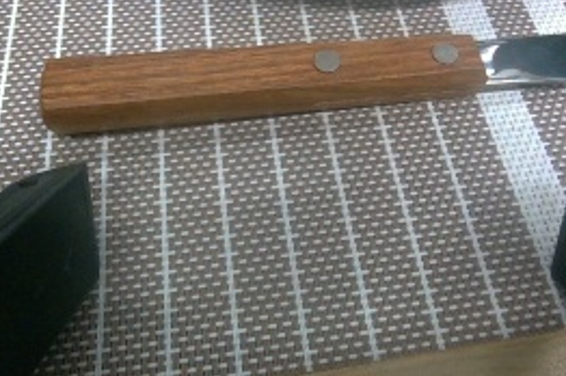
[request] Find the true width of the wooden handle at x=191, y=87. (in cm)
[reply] A gripper closing on the wooden handle at x=191, y=87 needs an opening of about 1.5 cm.
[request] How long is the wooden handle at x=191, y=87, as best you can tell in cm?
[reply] Based on the photo, the length of the wooden handle at x=191, y=87 is estimated at 9.7 cm.
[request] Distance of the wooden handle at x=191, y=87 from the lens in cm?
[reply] In this image, the depth of the wooden handle at x=191, y=87 is roughly 10.1 cm.
